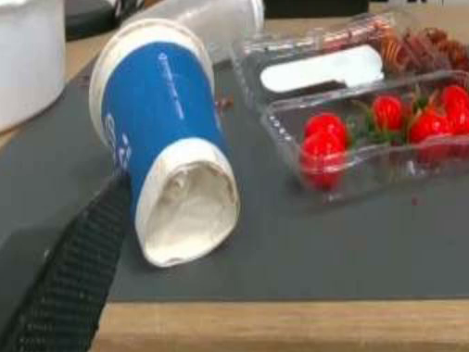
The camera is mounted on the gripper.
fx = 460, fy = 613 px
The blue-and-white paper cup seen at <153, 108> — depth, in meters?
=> 0.268 m
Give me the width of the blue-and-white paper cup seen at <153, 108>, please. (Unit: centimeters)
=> 6.7 cm
